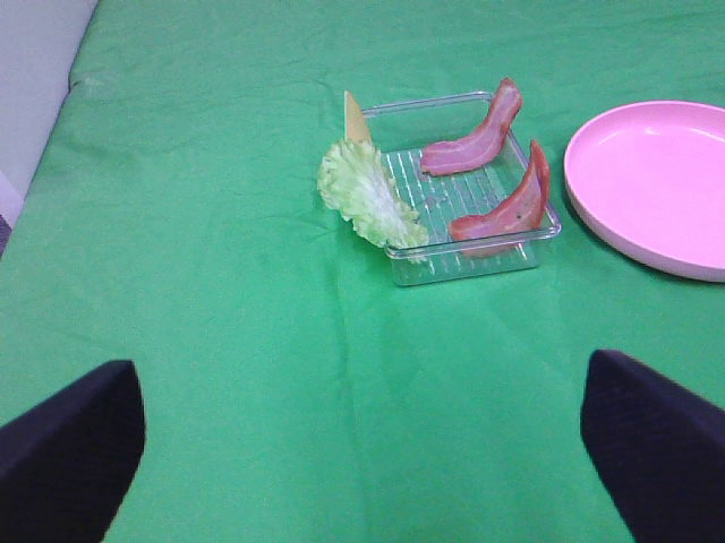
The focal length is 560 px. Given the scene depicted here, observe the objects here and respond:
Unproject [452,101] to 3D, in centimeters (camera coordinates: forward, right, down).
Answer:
(54.3, 9.0, -14.1)

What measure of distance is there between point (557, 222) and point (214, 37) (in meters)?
0.54

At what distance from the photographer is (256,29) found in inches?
29.77

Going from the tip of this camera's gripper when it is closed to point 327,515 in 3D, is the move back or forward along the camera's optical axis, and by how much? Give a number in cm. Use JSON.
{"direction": "forward", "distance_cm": 22.0}

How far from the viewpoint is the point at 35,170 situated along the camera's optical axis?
580mm

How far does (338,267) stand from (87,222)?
0.24m

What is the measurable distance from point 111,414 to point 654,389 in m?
0.10

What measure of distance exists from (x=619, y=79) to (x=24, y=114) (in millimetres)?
636

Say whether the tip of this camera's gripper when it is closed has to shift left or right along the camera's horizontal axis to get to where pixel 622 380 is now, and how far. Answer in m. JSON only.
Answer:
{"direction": "right", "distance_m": 0.049}

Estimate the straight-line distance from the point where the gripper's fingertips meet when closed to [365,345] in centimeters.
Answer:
30.0

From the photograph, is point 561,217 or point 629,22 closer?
point 561,217

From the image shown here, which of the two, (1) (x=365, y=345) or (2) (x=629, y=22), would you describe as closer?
(1) (x=365, y=345)

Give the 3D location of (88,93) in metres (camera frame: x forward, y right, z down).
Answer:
(0.674, -0.324, -0.183)

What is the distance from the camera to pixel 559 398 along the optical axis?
0.38 metres

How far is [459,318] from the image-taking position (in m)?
0.43

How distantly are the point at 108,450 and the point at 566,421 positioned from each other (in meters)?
0.33

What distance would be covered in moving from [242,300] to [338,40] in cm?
41.8

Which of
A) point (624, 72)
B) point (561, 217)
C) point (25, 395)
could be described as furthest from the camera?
point (624, 72)

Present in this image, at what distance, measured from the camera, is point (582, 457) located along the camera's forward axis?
355mm

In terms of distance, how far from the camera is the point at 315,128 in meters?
0.60

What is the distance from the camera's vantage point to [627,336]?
0.41 meters

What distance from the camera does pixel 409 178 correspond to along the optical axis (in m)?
0.54

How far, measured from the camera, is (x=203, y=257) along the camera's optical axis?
1.598 ft

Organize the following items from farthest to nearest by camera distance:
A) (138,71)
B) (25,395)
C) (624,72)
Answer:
(138,71), (624,72), (25,395)

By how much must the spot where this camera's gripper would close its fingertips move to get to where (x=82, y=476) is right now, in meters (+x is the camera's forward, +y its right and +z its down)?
(-0.024, -0.047, 0.008)

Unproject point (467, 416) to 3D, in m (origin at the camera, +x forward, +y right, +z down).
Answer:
(0.377, 0.072, 0.115)
